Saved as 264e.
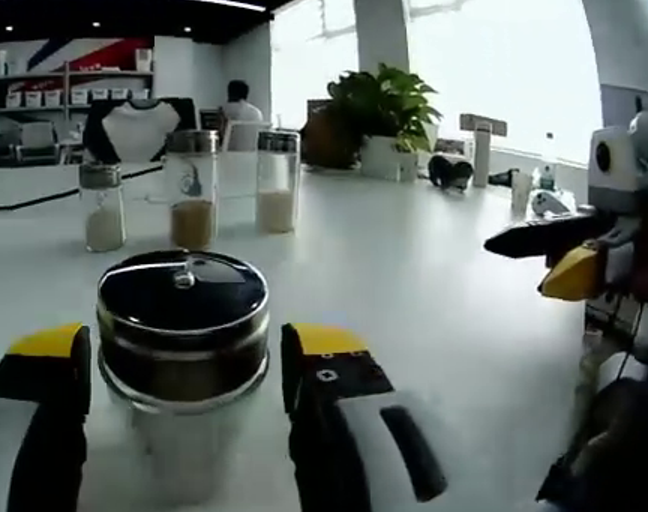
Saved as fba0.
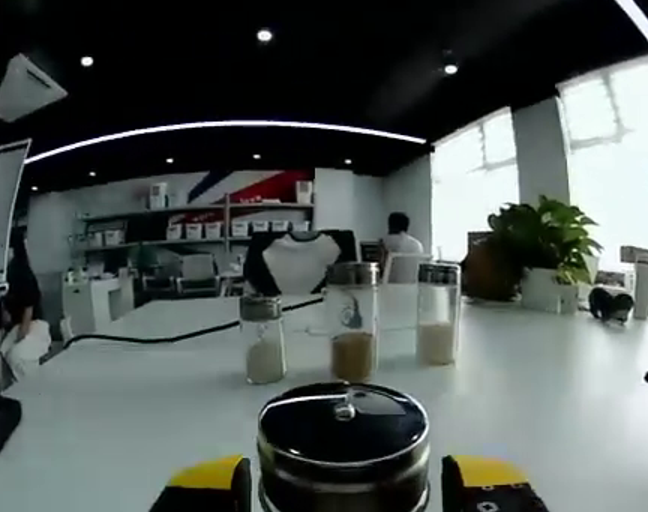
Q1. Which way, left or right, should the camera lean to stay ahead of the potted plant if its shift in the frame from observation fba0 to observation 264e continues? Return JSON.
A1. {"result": "left"}

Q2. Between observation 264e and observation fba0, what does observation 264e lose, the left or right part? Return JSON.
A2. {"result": "left"}

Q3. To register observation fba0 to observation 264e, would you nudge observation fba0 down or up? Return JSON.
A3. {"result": "up"}

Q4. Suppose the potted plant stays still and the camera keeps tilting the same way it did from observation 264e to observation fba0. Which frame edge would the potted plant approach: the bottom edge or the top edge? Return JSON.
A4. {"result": "the bottom edge"}

